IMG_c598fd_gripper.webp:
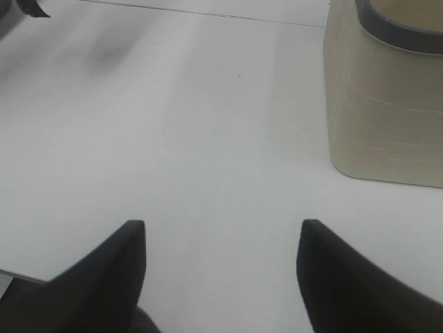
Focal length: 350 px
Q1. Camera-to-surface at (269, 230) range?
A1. Roughly 39.5 cm.

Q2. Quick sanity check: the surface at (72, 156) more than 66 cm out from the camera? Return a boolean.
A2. False

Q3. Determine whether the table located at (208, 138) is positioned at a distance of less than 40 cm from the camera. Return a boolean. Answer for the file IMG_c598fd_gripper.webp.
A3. False

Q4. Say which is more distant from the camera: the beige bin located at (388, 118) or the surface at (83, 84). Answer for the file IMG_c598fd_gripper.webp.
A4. The surface at (83, 84).

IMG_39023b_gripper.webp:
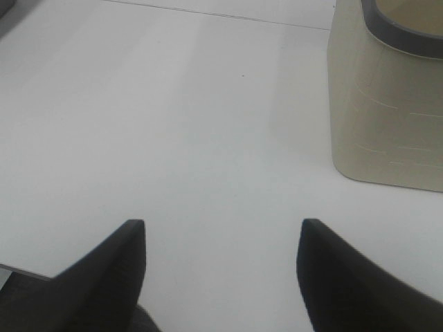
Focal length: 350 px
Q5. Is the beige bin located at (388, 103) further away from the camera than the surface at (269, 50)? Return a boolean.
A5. False

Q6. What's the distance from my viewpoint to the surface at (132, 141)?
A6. Roughly 48.0 cm.

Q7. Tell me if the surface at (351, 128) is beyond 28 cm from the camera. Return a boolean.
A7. True

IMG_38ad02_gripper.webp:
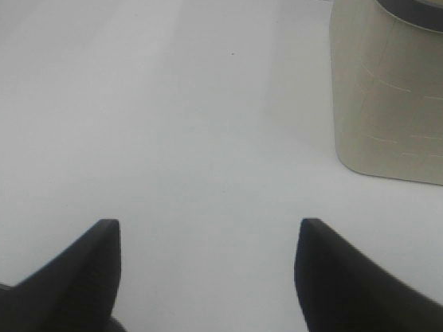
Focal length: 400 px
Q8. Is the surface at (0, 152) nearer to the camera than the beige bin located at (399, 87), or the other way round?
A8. The beige bin located at (399, 87).

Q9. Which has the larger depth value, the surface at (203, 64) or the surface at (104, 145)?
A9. The surface at (203, 64).

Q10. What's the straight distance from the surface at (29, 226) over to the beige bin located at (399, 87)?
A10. Roughly 36.6 cm.

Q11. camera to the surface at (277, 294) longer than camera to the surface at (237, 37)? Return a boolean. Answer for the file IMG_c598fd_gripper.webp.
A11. False

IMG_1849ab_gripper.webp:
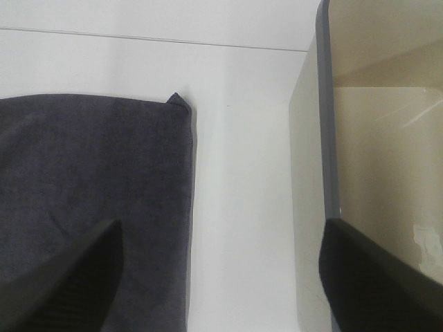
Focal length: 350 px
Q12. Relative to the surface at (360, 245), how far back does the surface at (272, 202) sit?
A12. Roughly 32.0 cm.

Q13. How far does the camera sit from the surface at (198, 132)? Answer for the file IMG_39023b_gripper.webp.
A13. Roughly 49.3 cm.

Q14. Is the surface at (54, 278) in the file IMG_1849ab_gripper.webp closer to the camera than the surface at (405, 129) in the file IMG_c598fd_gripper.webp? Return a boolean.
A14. True

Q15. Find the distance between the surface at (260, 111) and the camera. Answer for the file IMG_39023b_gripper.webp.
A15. Roughly 52.3 cm.

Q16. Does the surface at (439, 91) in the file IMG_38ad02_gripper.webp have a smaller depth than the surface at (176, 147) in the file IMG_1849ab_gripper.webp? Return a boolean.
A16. True

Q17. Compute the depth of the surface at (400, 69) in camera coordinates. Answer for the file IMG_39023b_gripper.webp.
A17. Roughly 30.1 cm.

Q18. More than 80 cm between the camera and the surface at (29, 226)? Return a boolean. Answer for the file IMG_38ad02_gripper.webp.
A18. False

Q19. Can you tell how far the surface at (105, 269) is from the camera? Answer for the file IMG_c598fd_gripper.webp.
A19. Roughly 8.4 cm.

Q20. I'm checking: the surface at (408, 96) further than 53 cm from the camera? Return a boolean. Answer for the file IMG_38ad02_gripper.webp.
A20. False

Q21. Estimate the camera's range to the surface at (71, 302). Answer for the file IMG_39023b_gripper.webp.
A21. Roughly 7.0 cm.

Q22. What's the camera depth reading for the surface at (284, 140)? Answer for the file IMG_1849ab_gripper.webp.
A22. Roughly 43.0 cm.

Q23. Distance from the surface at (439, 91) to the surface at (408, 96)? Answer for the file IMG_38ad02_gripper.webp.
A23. Roughly 2.3 cm.

